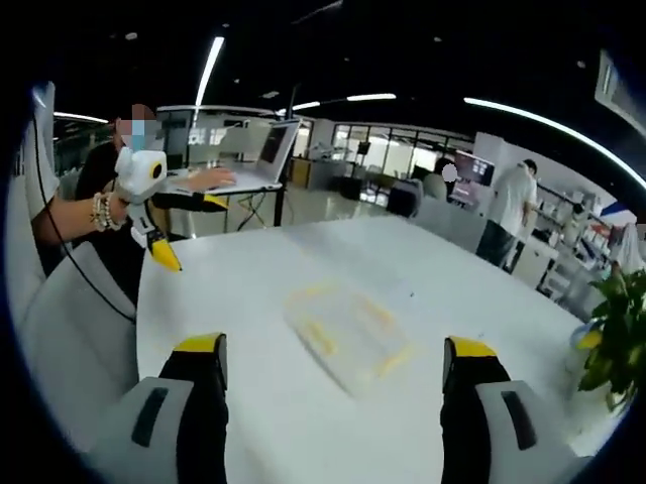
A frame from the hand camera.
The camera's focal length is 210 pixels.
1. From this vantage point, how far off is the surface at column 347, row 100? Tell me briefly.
About 463.5cm.
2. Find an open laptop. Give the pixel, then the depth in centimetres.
column 282, row 149, 71.4cm
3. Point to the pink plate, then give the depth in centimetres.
This image doesn't seem to have a pink plate in it.
